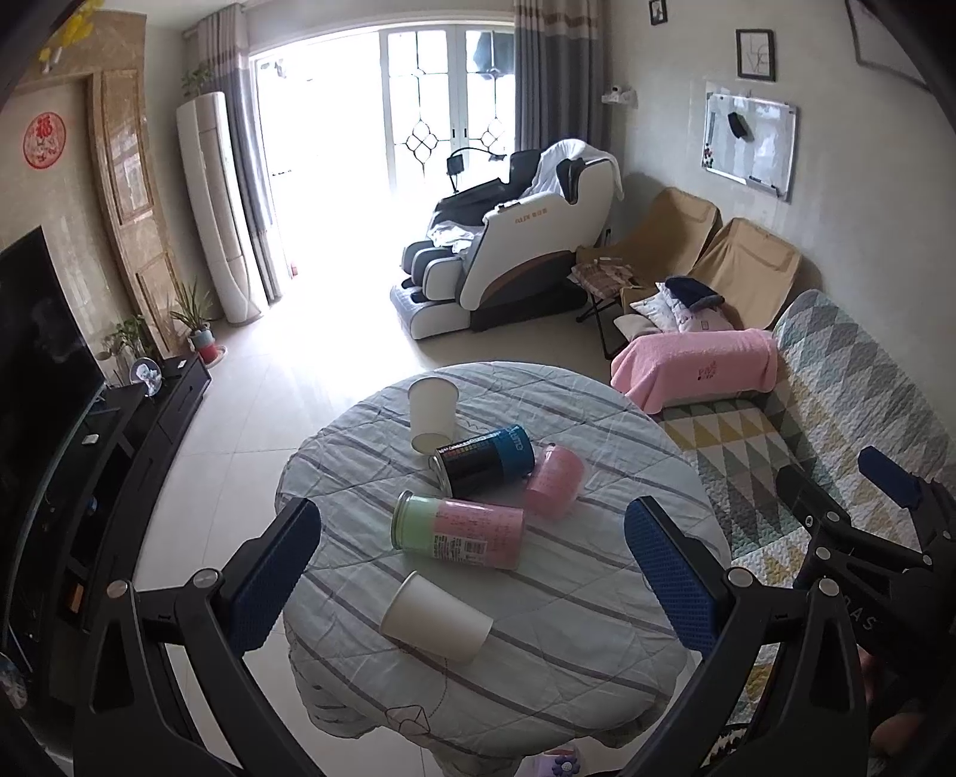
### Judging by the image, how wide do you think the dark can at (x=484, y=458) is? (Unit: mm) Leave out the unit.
67

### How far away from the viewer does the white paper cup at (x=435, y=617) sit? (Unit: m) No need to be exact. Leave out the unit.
0.28

